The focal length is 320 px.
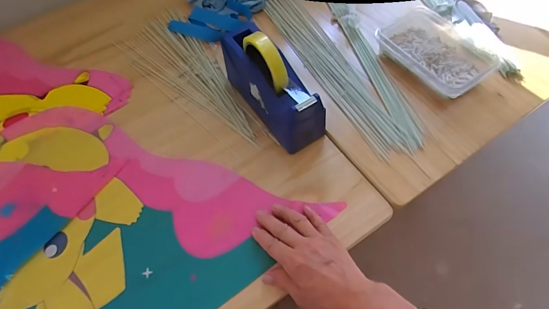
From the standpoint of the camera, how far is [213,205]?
47.6 centimetres

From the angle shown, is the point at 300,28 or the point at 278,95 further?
the point at 300,28

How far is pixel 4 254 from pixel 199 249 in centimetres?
27.4

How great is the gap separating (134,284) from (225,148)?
0.231 m

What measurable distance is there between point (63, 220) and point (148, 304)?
18.4cm

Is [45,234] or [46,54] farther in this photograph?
[46,54]

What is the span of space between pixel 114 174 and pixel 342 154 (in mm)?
358

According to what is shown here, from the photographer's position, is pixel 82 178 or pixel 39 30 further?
pixel 39 30

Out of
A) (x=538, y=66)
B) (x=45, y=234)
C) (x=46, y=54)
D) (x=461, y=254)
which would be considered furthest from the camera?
(x=461, y=254)

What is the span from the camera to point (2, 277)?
0.437m

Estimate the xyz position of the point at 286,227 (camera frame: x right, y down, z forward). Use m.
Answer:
(0.016, 0.093, 0.413)

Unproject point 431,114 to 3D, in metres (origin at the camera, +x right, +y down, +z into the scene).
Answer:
(0.253, -0.065, 0.521)

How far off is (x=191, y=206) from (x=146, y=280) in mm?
113

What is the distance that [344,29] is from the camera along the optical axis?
617 millimetres

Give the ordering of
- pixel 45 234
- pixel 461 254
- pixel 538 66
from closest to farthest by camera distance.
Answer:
1. pixel 45 234
2. pixel 538 66
3. pixel 461 254

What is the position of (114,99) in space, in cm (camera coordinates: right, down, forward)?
(-28.6, -9.7, 57.8)

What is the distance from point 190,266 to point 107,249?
120 millimetres

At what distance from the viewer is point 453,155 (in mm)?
479

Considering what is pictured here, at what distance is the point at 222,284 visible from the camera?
43.2cm

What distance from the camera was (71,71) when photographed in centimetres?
63.5

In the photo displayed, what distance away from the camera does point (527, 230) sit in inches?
36.14

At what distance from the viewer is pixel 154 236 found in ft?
1.502

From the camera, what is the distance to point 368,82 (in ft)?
1.817
